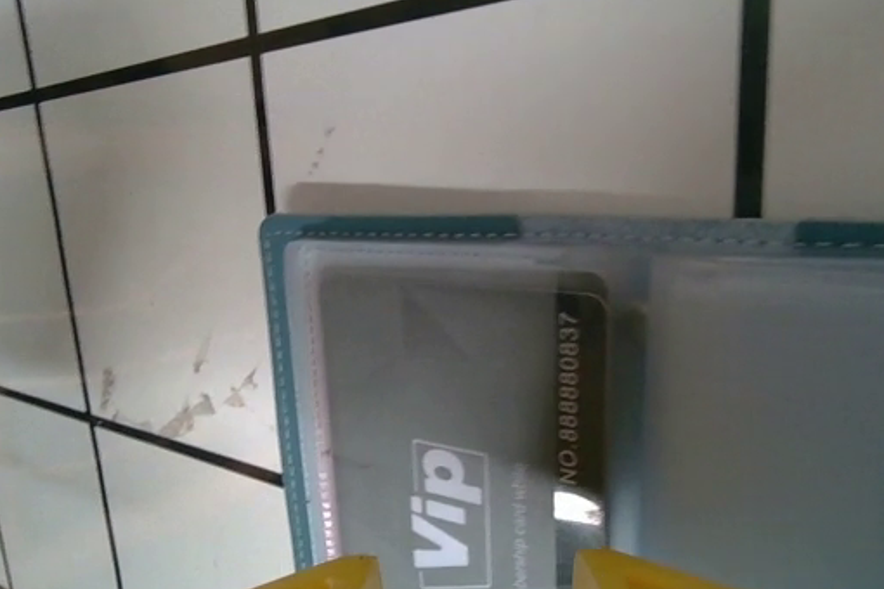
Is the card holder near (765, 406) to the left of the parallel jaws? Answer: No
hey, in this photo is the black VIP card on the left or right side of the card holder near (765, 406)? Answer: Left
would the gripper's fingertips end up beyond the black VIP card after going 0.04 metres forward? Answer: Yes
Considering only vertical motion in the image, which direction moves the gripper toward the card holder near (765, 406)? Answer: Up
